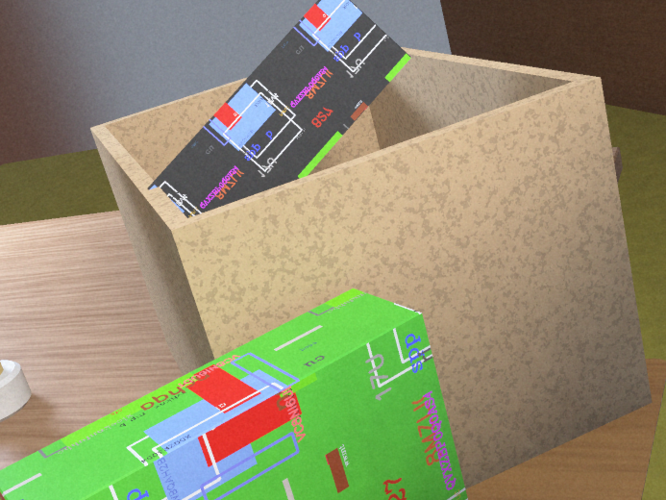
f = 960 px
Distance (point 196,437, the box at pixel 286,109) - 24.4 cm.
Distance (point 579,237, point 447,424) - 15.3 cm.
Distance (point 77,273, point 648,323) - 161.5 cm.
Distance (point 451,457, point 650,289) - 217.3 cm.
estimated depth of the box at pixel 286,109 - 59.0 cm.
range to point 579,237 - 57.3 cm.
